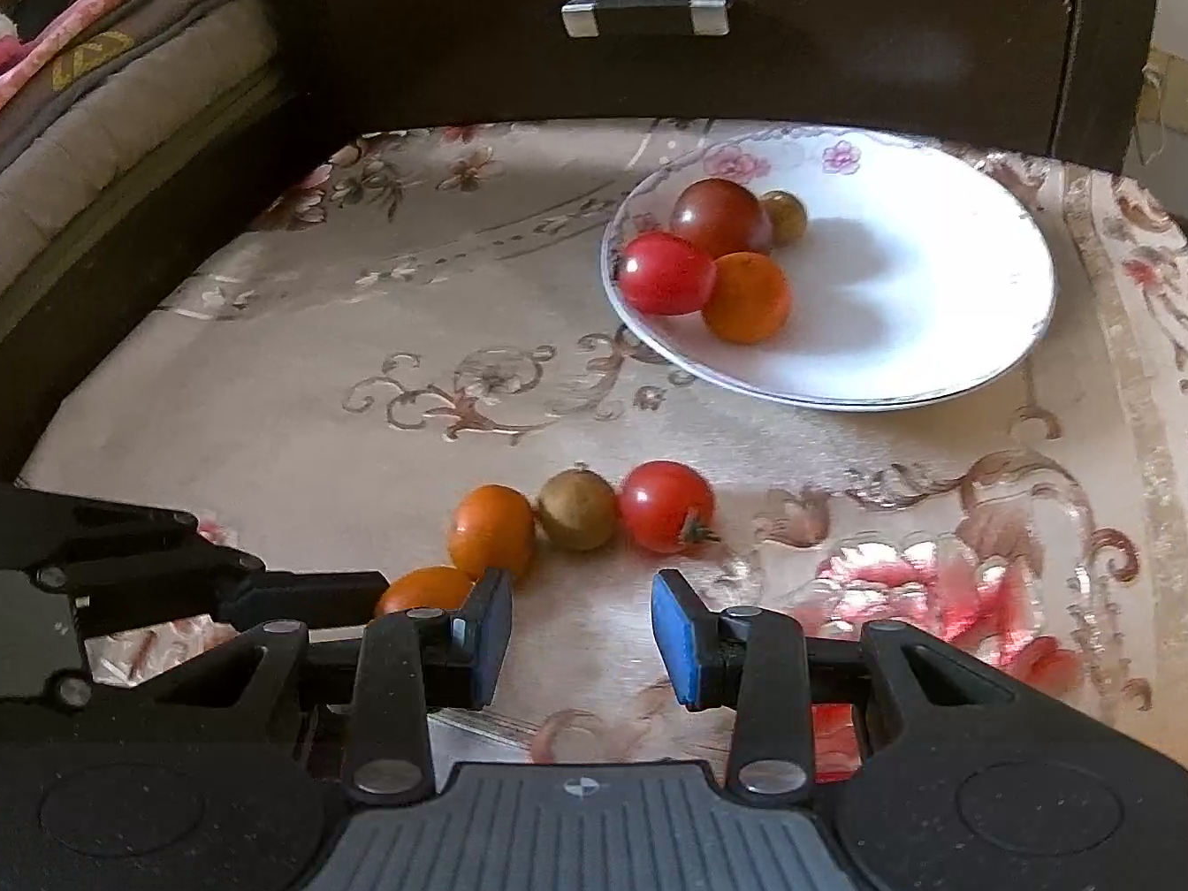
Compared to 2 in, is the round brown fruit at (574,502) wider? (yes/no)
Answer: no
How far does the camera sit from the metal handle in inches?
Answer: approx. 11.5 in
